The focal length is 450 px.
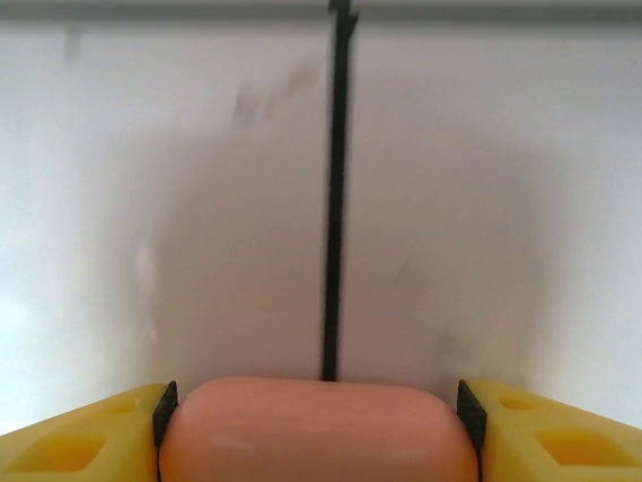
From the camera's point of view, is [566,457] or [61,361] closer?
[566,457]

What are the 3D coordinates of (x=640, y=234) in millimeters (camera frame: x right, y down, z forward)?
(62, -1, 88)

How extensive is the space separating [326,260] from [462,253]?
0.027m

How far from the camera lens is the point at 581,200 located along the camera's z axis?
87 mm

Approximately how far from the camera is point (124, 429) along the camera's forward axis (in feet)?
0.228

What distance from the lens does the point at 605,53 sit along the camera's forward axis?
0.080 metres

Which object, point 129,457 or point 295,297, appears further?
point 295,297

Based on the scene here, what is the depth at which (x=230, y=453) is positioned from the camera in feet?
0.246

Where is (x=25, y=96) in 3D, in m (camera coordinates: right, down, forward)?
(-0.059, -0.029, 0.086)

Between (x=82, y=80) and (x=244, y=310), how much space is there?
0.184ft

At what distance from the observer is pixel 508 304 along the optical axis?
9.3 centimetres

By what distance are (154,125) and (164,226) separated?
20 millimetres

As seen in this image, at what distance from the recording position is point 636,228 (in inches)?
3.45

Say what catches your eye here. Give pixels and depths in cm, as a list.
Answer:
- salmon-pink rounded plastic charging case (317, 448): 7.5 cm

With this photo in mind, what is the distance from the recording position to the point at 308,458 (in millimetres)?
75

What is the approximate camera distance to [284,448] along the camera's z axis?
0.075 m

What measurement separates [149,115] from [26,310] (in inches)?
2.11
